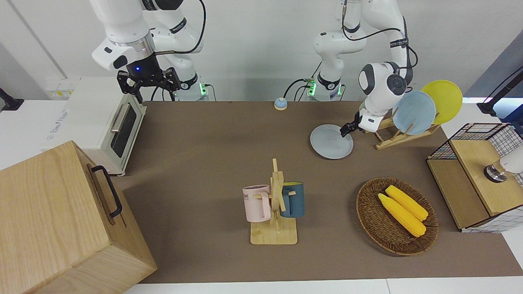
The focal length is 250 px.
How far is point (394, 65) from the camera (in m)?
0.864
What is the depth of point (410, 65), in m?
0.869
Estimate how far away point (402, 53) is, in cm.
87.0
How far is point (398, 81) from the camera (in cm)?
79.5
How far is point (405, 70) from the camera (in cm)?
86.3
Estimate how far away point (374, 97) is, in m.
0.851
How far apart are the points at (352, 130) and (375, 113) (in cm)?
15.7
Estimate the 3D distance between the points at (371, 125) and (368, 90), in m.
0.126
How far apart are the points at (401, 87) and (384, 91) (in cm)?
5.1
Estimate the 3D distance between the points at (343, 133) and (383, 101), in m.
0.245
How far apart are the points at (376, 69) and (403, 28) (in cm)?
16.6
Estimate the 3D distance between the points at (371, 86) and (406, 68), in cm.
14.3
